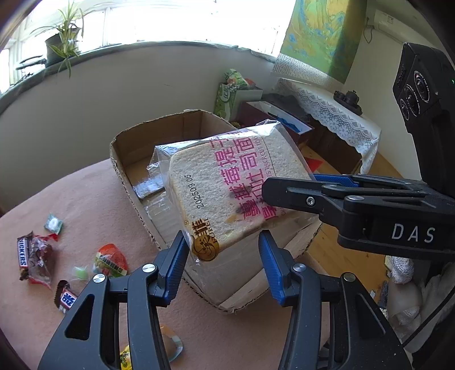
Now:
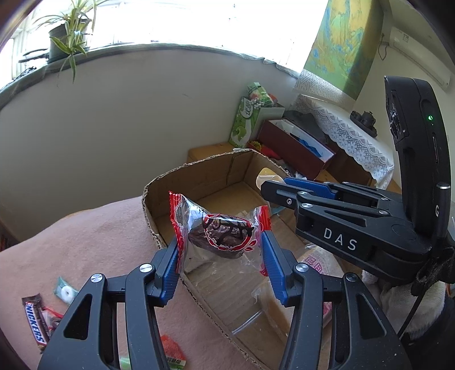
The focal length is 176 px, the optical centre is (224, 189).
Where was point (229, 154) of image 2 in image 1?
[180, 114]
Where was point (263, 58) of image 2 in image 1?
[237, 46]
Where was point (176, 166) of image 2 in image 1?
hidden
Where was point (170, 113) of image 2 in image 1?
[153, 102]
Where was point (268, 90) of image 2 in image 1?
[245, 75]
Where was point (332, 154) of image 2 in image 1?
[310, 128]
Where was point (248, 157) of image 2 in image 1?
[198, 116]
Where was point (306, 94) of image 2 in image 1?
[286, 77]
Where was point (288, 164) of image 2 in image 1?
hidden
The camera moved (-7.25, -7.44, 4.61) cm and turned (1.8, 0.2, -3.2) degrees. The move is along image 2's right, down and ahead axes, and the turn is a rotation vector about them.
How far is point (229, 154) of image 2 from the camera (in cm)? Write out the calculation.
Same point in image 1: (180, 114)
Lens distortion: too large to triangulate
Estimated depth ≈ 22.5 cm
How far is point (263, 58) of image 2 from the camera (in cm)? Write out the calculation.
Same point in image 1: (237, 46)
Lens distortion: too large to triangulate
Estimated depth ≈ 57.9 cm
